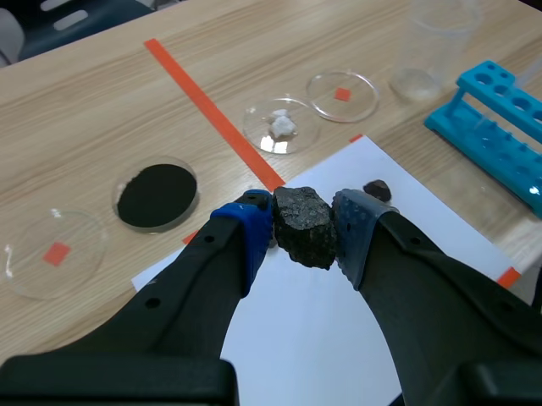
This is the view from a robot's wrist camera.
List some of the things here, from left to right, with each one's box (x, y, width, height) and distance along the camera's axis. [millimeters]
1. dark chair: [0, 0, 153, 60]; 1007 mm
2. clear petri dish: [4, 209, 104, 90]; 318 mm
3. clear petri dish: [112, 156, 86, 77]; 348 mm
4. white paper sheet: [131, 244, 54, 48]; 302 mm
5. white paper sheet: [222, 137, 290, 269]; 278 mm
6. clear petri dish: [243, 95, 76, 59]; 399 mm
7. white chunk: [271, 116, 26, 23]; 383 mm
8. small dark stone: [273, 187, 64, 82]; 137 mm
9. clear petri dish: [307, 71, 72, 52]; 428 mm
10. small dark stone: [363, 179, 28, 24]; 333 mm
11. clear plastic cup: [390, 0, 92, 100]; 352 mm
12. blue test tube rack: [425, 61, 117, 157]; 353 mm

